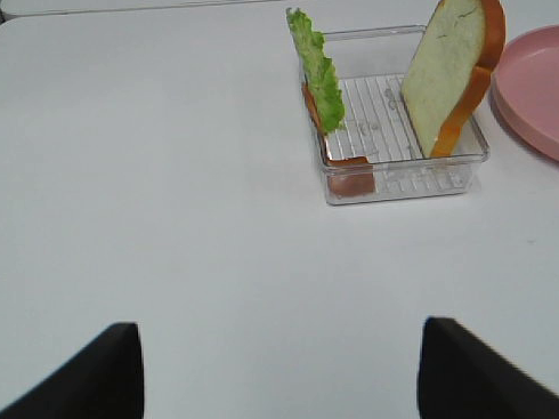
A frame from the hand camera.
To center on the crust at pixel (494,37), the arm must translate right.
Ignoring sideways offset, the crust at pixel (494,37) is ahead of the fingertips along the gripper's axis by 33.0 cm.
